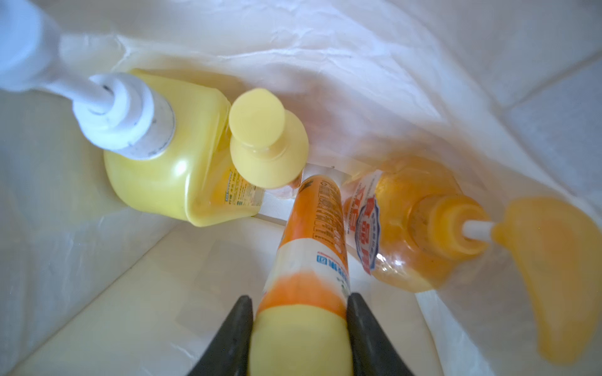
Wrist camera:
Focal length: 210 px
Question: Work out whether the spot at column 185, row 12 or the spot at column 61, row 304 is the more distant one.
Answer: spot at column 61, row 304

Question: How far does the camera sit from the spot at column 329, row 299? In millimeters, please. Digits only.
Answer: 87

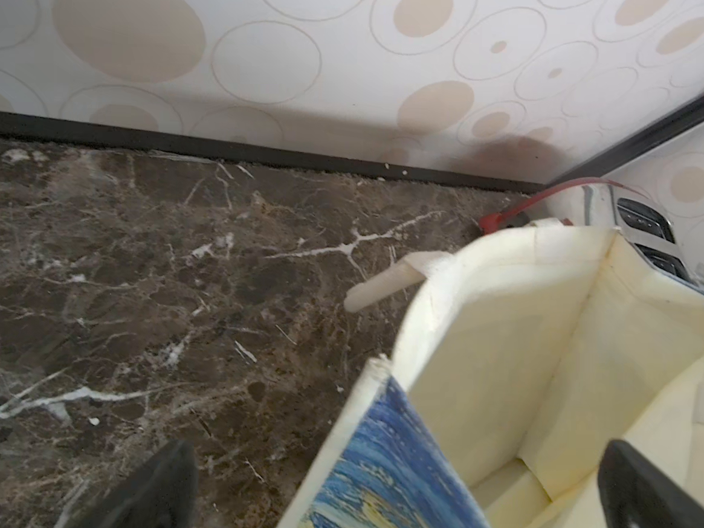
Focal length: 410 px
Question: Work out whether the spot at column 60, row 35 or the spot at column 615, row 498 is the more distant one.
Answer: spot at column 60, row 35

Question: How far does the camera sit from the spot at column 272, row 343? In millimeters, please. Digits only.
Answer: 419

